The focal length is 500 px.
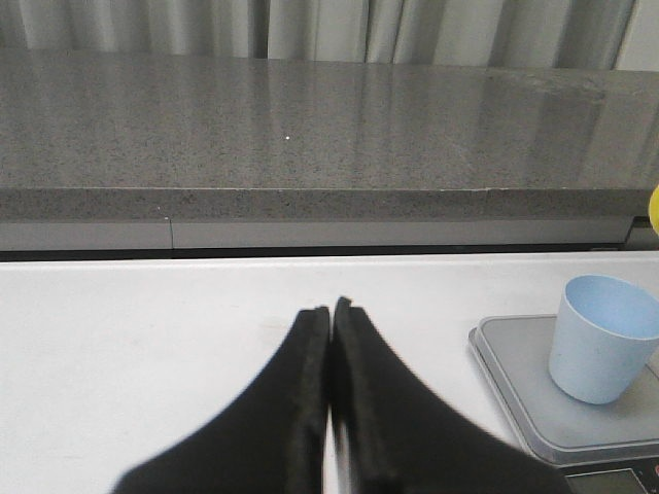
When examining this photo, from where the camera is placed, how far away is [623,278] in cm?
62.9

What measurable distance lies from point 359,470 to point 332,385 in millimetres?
39

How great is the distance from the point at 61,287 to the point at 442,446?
57.3cm

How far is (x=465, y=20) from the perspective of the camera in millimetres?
1149

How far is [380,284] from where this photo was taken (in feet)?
1.93

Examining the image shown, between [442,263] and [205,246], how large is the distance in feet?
0.96

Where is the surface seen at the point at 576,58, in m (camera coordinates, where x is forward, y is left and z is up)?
(1.209, -0.583, 0.394)

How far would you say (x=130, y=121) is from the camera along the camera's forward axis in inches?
28.66

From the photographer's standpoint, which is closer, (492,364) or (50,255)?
(492,364)

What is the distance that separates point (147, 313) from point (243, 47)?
2.455 feet

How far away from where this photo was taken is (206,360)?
1.547 ft

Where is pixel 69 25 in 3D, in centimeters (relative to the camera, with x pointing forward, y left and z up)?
(107.1, 54.9, 41.9)

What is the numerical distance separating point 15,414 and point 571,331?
1.457ft

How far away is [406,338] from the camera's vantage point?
513mm

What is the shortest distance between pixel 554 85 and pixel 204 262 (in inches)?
32.60

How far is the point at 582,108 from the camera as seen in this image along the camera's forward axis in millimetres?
919

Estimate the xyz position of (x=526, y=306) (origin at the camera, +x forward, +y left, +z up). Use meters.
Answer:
(0.570, -0.220, -0.092)

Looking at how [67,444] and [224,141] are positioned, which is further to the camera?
[224,141]

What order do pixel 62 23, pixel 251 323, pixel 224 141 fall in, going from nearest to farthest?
pixel 251 323 → pixel 224 141 → pixel 62 23

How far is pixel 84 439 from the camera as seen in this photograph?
39.5 centimetres

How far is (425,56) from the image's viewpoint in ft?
3.89

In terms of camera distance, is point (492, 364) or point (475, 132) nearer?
point (492, 364)

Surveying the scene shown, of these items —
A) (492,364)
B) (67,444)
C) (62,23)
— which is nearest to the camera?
(67,444)
